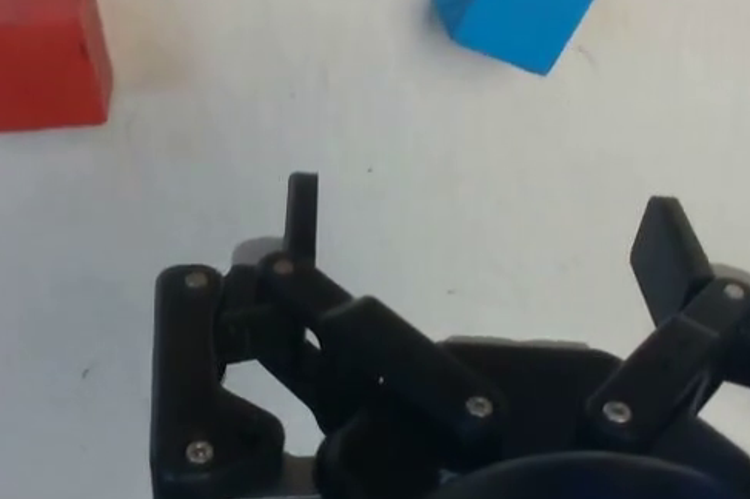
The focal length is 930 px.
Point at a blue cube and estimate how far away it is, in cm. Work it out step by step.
Pixel: (518, 8)
Opposite edges: (433, 14), (584, 14)
Size in the image = 584 - 433 = 151 px
Physical size ≈ 6.7 cm
Depth = focal length · physical size / size in the image = 930 · 6.7 / 151 = 41.3 cm
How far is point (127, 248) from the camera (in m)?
0.515
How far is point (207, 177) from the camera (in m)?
0.492
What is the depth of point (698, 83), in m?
0.491
